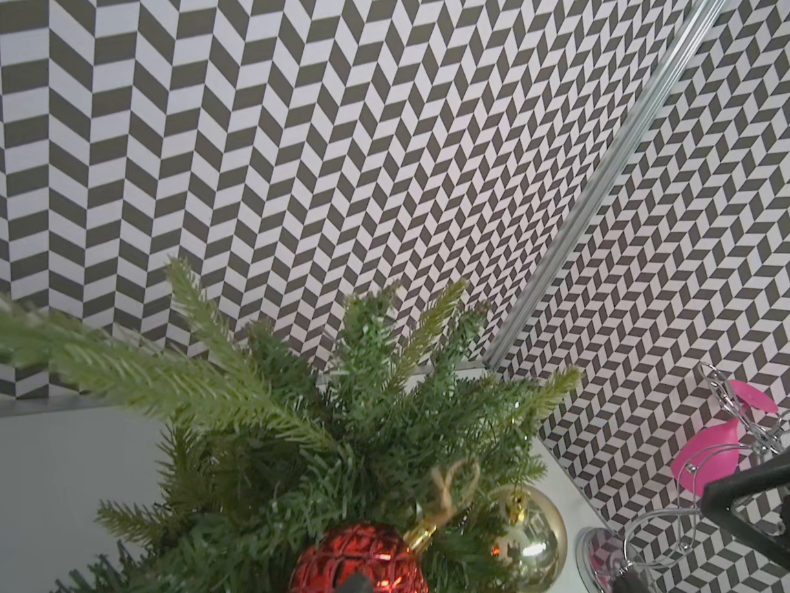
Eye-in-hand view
Q: At what distance from the camera does the red ornament located at x=392, y=572 appear? Report lengths in inches. Roughly is fine. Say it as you would aloud.
A: Six inches
Q: Would the tool's pointing direction hit within 1 inch of the red ornament located at x=392, y=572? Answer yes or no.
A: No
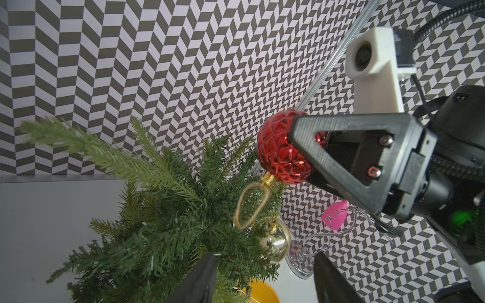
Q: At what distance from the camera does the red ornament located at x=279, y=152 appear? Report lengths in inches. Roughly is fine. Say it as you would aloud.
A: Five inches
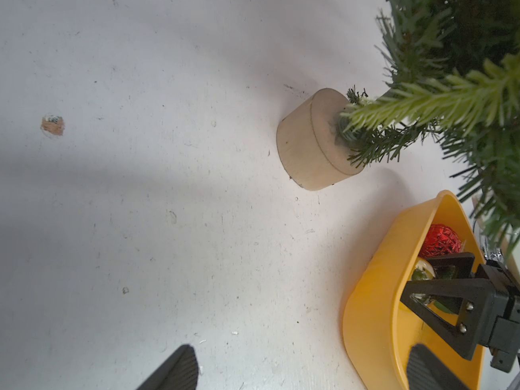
Q: At what distance from the camera does the red ornament located at x=440, y=240 appear? Report lengths in inches. Roughly is fine. Say it as you would aloud.
A: Fourteen inches
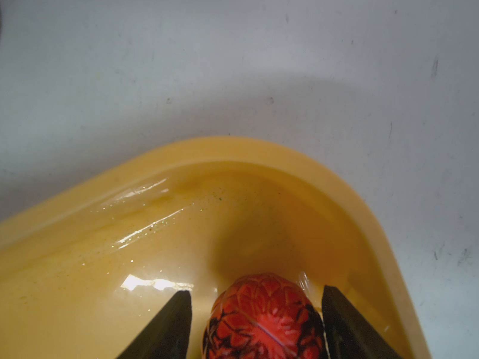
Q: At what distance from the camera does the red patterned bauble appear? Report lengths in inches. Roughly is fine. Say it as you would aloud.
A: Three inches
